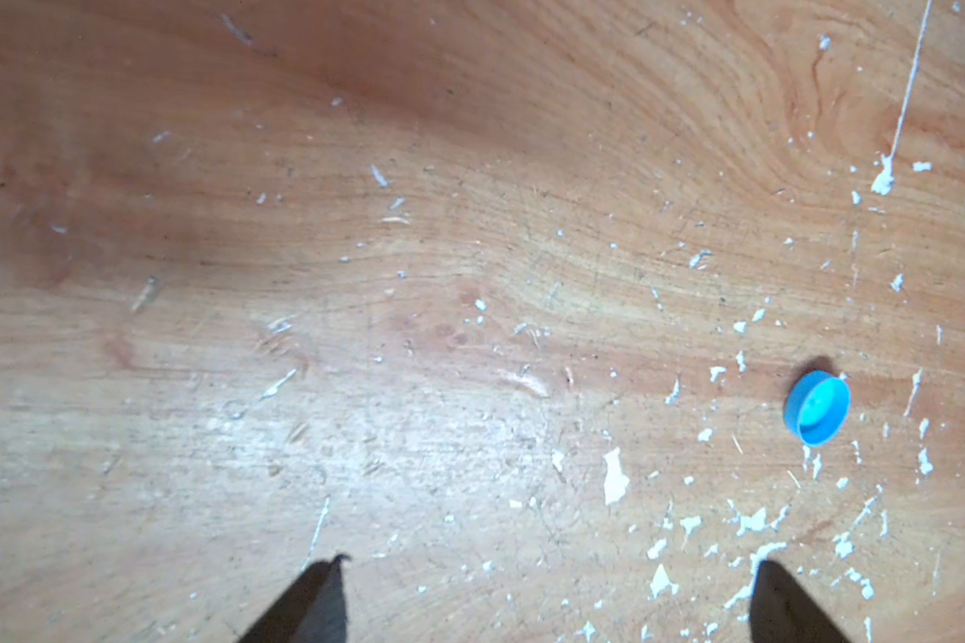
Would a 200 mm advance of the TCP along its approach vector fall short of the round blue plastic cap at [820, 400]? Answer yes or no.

no

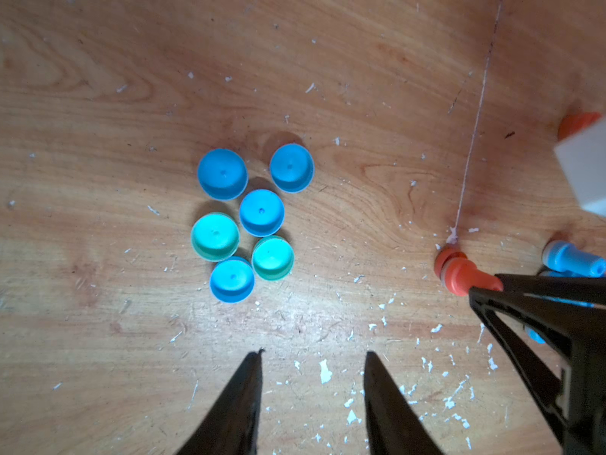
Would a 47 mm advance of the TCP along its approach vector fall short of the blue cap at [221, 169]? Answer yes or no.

yes

